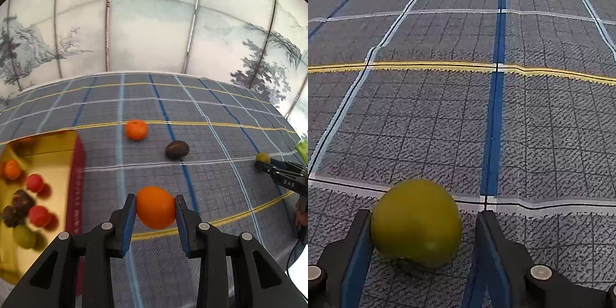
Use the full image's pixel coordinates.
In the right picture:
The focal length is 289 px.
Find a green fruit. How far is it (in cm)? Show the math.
Pixel: (416, 222)
Opposite edges: (370, 219), (462, 225)
Apparent size = sqrt((462 - 370)**2 + (225 - 219)**2) = 92 px
Actual size ~ 3.5 cm
Depth = focal length * actual size / apparent size = 289 * 3.5 / 92 = 11.0 cm
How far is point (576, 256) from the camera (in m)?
0.108
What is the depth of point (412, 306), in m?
0.107
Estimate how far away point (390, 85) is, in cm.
20.6
